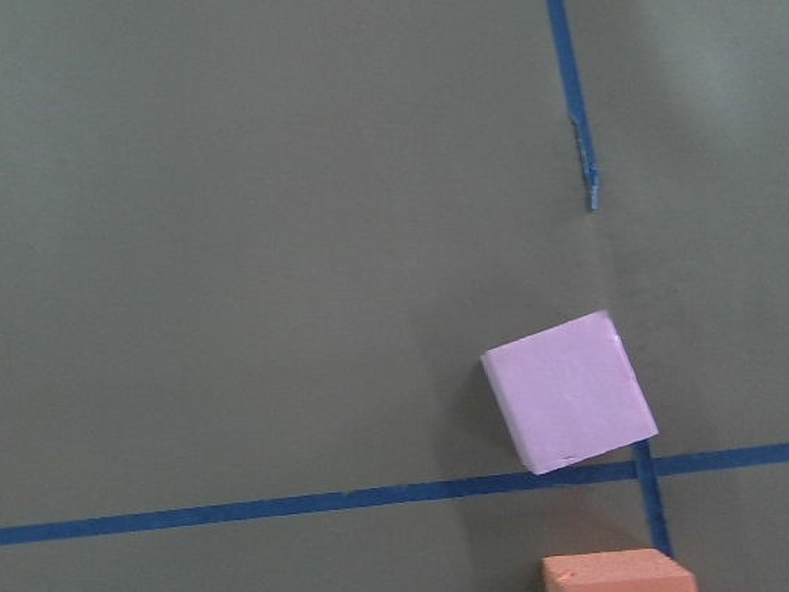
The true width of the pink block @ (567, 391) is 6.3 centimetres.
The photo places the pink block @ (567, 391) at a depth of 31.9 centimetres.
